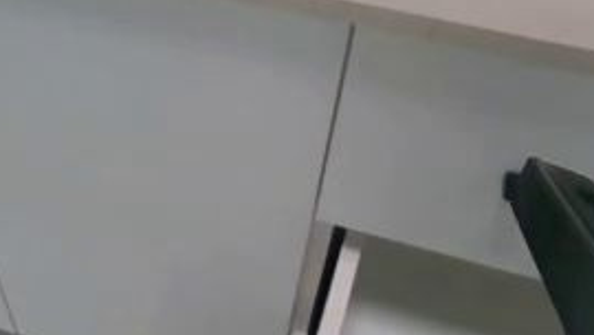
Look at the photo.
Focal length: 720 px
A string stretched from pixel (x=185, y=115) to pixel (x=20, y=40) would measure 15.2 centimeters.
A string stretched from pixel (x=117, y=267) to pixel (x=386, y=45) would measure 43.5 centimeters.
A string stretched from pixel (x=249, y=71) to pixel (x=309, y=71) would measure 4.6 centimeters.
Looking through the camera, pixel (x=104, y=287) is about 84.5 centimeters away.
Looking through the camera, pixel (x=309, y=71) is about 55.4 centimeters away.
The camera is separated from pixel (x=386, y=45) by 52.3 centimeters.
